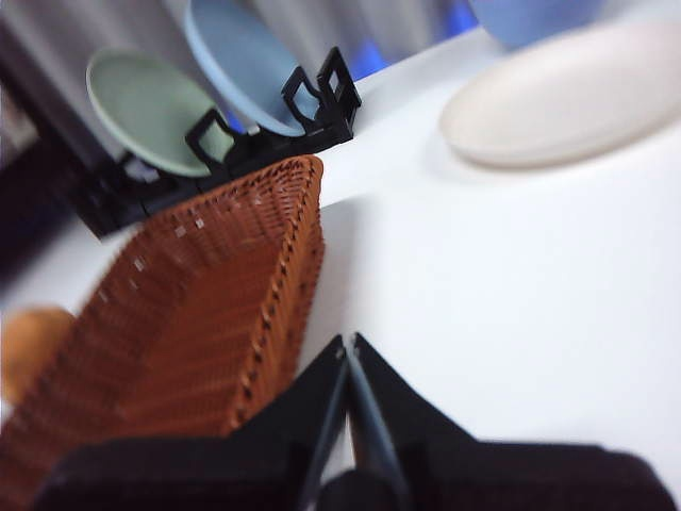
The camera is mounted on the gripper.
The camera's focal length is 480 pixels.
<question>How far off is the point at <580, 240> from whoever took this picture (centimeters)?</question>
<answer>Close to 28.1cm.</answer>
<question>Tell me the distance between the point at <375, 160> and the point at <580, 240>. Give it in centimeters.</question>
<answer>It comes to 26.0cm.</answer>
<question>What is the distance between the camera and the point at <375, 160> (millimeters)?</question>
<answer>It's roughly 500mm from the lens.</answer>
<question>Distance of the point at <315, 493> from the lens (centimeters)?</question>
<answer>Looks like 6.7cm.</answer>
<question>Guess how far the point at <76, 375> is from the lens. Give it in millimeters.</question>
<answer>Estimated at 325mm.</answer>
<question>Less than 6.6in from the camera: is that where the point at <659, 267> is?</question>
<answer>no</answer>
